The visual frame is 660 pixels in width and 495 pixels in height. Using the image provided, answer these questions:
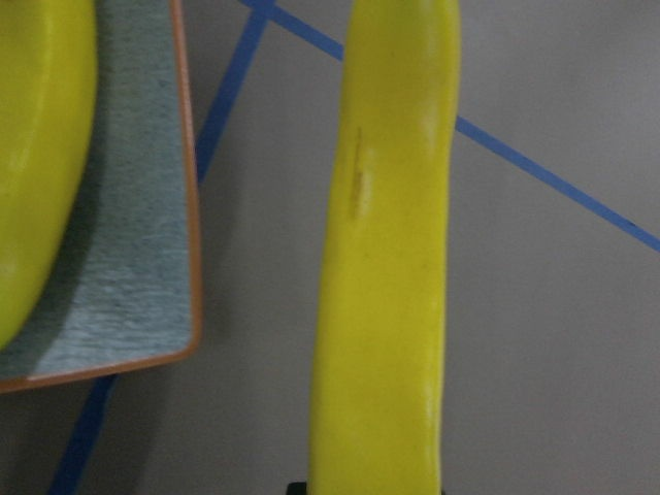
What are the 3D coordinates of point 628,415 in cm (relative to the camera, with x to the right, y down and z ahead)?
(20.8, 11.6, 33.2)

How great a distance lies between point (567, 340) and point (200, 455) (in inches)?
9.54

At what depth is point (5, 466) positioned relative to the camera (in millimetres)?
197

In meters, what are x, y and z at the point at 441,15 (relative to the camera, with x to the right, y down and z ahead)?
(0.033, -0.069, 0.141)

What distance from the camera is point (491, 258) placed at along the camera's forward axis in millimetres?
305

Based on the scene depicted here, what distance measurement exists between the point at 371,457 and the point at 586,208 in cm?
29.0

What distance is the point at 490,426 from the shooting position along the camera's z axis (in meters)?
0.289

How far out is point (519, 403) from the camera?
299 mm

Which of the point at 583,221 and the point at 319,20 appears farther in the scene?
the point at 583,221

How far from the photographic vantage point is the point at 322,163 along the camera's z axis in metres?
0.269

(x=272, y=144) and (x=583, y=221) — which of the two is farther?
(x=583, y=221)

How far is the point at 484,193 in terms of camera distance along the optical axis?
309mm

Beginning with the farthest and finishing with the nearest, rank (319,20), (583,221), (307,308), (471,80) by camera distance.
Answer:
(583,221) > (471,80) > (319,20) > (307,308)

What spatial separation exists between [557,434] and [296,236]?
0.213 m

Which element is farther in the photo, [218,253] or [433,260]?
[218,253]

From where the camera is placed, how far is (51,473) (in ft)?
0.665

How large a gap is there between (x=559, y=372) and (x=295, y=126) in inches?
9.12

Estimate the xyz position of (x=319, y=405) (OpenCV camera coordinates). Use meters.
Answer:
(-0.003, 0.044, 0.134)

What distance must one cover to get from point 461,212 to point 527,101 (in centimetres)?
10.3

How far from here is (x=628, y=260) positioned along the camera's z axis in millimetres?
352

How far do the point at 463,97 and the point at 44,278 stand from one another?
0.860 ft

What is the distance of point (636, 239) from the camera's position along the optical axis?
0.358 m

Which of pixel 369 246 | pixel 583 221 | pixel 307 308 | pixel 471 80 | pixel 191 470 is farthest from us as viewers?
pixel 583 221
